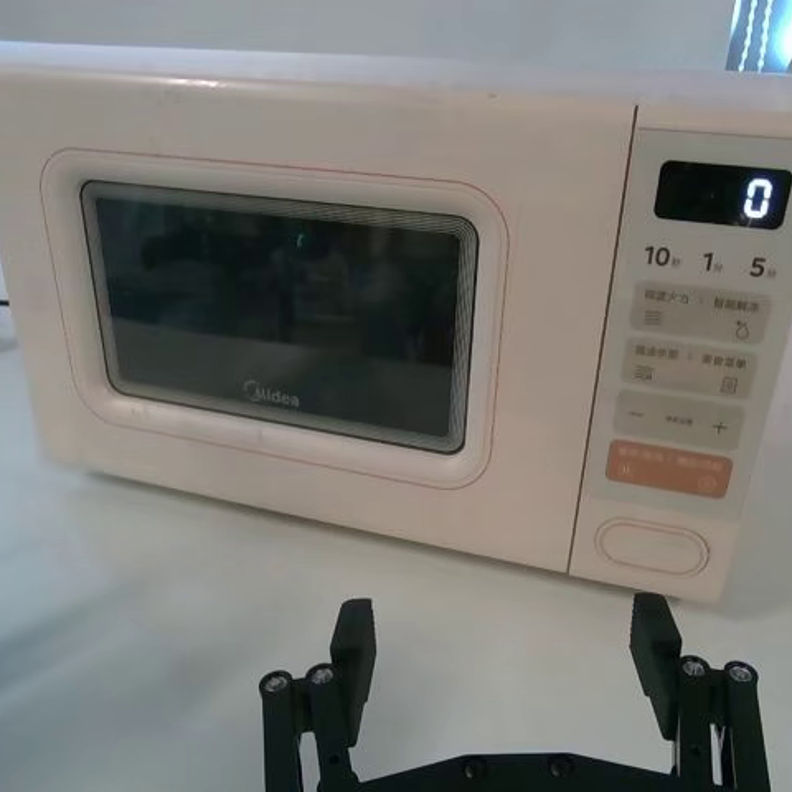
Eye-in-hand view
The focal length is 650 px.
approx. length of the button located at (659, 548): 6 centimeters
distance from camera to the button located at (659, 548): 34 centimeters
